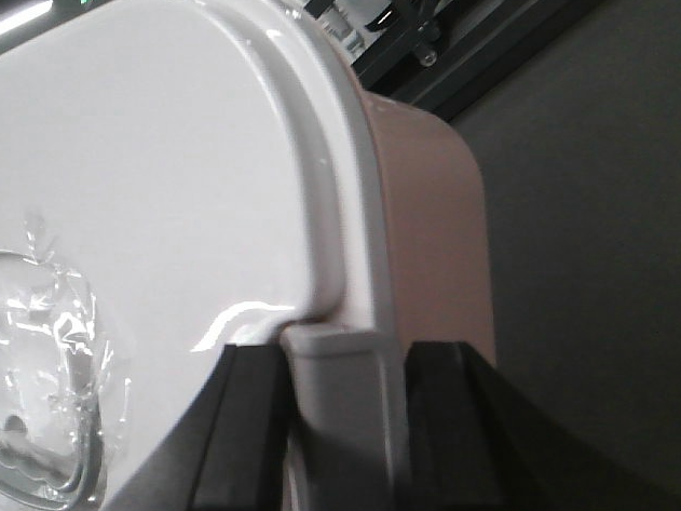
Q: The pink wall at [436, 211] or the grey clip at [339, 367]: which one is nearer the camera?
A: grey clip
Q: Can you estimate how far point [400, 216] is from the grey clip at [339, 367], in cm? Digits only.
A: 4.1
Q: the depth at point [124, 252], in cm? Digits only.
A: 14.5
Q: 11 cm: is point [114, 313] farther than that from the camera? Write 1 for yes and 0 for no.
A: 1
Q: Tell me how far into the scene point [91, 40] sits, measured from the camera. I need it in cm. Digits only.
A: 14.9
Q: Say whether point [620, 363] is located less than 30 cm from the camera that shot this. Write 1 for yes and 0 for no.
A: 0
